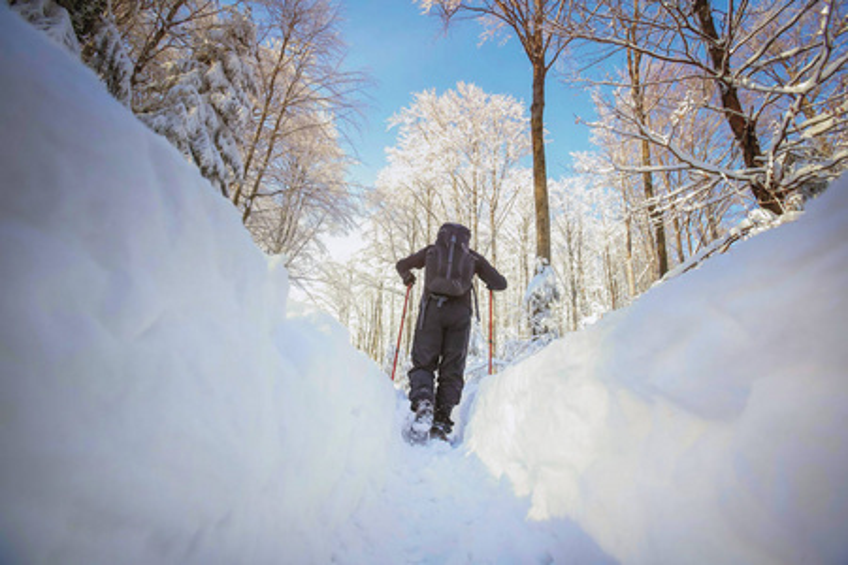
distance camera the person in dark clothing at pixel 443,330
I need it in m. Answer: 3.07 metres
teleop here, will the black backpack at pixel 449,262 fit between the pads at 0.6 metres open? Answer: yes
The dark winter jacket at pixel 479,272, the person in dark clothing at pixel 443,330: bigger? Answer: the person in dark clothing
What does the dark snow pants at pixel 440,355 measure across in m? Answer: 0.40 metres
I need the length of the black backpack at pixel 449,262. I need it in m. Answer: 0.54 metres
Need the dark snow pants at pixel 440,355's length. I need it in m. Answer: 0.92 metres
